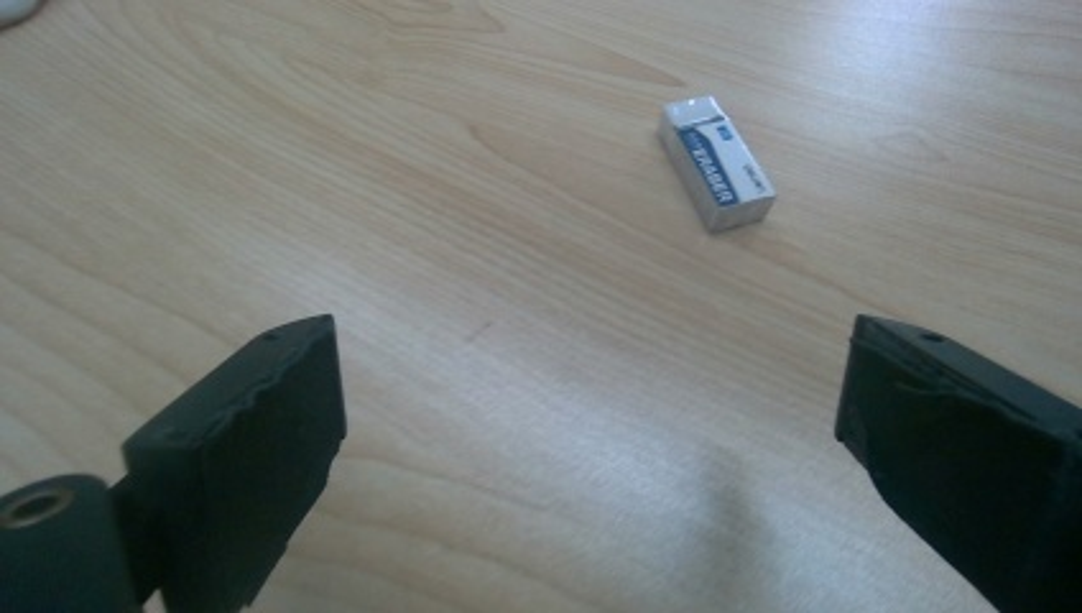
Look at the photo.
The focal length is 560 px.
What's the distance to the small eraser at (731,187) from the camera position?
~0.155 metres
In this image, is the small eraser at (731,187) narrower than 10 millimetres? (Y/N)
N
